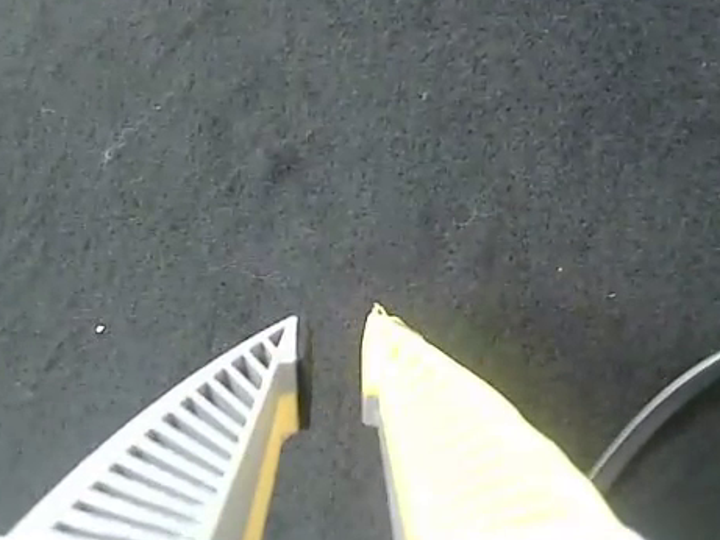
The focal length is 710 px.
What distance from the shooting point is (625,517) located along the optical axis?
14.6 cm

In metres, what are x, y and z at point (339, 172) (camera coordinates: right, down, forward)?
(-0.005, -0.025, 0.181)

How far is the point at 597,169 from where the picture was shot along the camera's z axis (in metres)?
0.163

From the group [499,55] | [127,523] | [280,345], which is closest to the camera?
[127,523]

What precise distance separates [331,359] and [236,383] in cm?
6.1

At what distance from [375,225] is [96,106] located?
97 millimetres

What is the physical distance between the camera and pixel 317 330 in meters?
0.172

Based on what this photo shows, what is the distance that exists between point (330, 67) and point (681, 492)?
0.129m

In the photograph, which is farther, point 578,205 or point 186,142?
point 186,142

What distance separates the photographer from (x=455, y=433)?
3.98 inches

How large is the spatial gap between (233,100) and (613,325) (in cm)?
11.5

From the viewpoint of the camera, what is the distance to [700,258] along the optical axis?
0.501 feet

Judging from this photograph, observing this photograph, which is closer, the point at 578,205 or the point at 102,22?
the point at 578,205

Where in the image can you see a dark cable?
[709,369]

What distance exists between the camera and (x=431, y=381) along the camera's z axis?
0.113 metres

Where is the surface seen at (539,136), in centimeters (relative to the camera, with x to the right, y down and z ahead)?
(4.3, -3.2, 16.9)

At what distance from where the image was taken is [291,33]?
0.196 meters

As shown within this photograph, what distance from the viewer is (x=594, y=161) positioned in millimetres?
164
